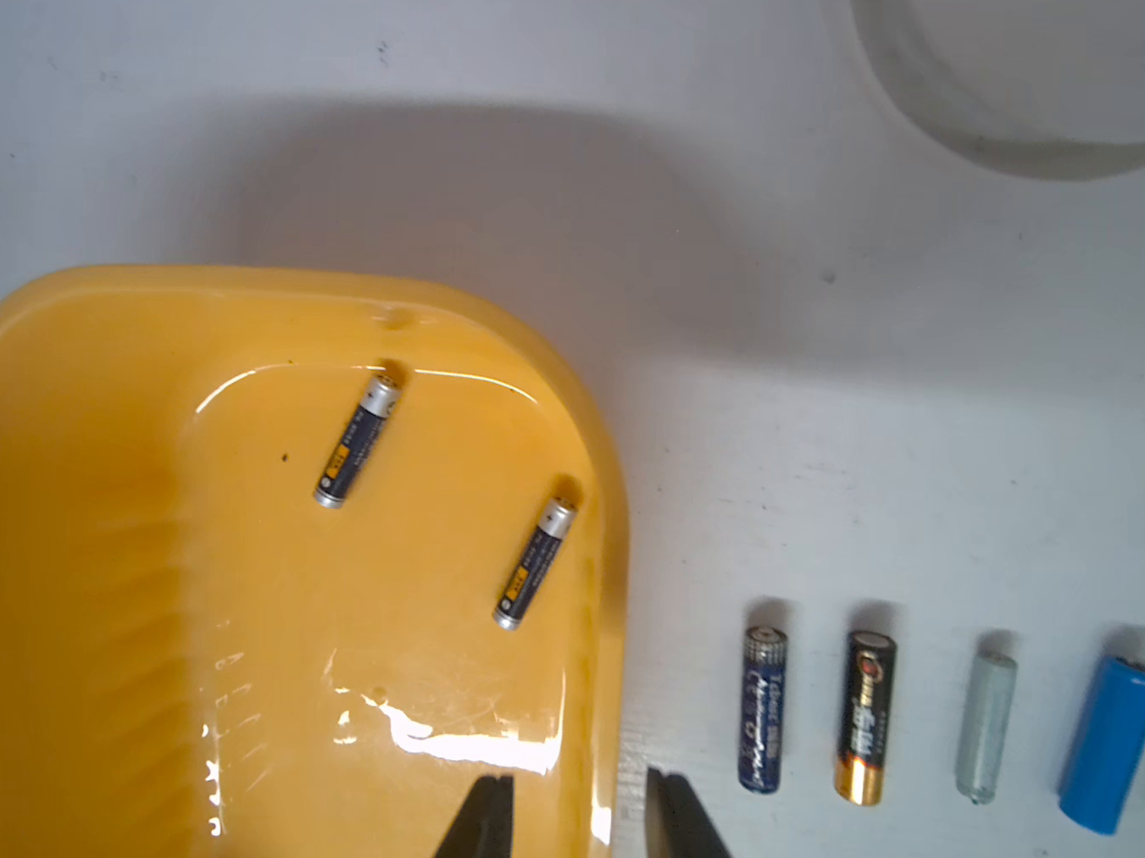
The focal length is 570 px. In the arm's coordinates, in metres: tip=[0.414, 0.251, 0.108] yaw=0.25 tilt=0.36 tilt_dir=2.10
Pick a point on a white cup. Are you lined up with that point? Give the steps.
White cup: pixel (1035, 83)
Spot straight below the gripper: (587, 710)
Error right in the image: about 0.117 m
Error up in the image: about 0.144 m
Image right, in the arm's axes = (cos(yaw), sin(yaw)) = (cos(0.25), sin(0.25)) = (0.969, 0.247)
Image up, in the arm's axes = (-sin(yaw), cos(yaw)) = (-0.247, 0.969)
Move = error right * image right + error up * image up = 0.117 * (0.969, 0.247) + 0.144 * (-0.247, 0.969) = (0.078, 0.168) m
Target = tip + move = (0.414, 0.251) + (0.078, 0.168) = (0.492, 0.419) m
Distance to move = sqrt(0.078^2 + 0.168^2) = 0.185 m
Lined up (within 0.02 m)? 0.185 >= 0.02, so no
